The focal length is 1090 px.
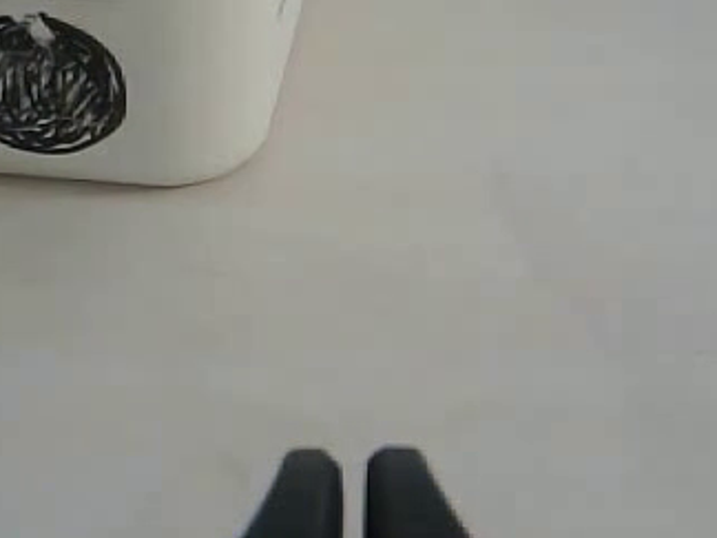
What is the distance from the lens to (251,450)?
1.179 ft

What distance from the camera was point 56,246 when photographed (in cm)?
44.1

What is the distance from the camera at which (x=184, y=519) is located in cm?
33.6

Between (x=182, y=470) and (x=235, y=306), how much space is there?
0.270ft

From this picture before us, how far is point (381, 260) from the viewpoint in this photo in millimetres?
444

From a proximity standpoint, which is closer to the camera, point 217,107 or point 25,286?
point 25,286

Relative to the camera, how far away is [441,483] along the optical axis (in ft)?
1.156

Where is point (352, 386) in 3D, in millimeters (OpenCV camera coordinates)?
(-2, 41, 385)

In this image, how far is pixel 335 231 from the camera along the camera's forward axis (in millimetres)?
458

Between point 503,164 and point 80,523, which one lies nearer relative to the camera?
point 80,523

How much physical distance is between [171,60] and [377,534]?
1.161ft

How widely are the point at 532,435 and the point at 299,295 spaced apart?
0.353ft

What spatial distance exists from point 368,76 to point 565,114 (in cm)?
10.4

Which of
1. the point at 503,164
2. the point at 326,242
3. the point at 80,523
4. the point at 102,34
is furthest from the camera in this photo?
the point at 503,164

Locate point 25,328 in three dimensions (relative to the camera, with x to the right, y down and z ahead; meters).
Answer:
(-0.121, 0.022, 0.400)

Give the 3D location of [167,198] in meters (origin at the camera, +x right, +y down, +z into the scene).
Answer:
(-0.083, -0.031, 0.471)

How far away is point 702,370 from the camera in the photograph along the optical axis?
40.0cm

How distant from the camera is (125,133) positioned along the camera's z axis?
45.0 centimetres

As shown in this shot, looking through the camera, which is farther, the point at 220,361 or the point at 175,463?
the point at 220,361

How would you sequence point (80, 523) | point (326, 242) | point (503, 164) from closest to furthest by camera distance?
point (80, 523)
point (326, 242)
point (503, 164)

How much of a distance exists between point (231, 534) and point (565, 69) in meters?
0.350

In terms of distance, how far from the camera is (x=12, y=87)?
43.8cm

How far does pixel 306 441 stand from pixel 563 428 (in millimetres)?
88
